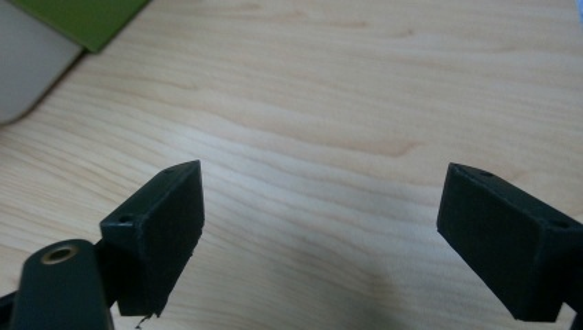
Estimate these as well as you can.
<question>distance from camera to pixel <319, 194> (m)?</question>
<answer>Estimated at 0.146 meters.</answer>
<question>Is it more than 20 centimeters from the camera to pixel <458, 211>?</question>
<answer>no</answer>
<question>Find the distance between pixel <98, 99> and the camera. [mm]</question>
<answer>The depth is 187 millimeters.</answer>
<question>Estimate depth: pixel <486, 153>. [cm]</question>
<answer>Roughly 15.4 centimeters.</answer>
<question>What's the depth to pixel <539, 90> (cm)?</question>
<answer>17.5 centimeters or so.</answer>
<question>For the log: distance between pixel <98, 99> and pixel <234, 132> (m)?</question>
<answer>It's about 0.094 meters.</answer>
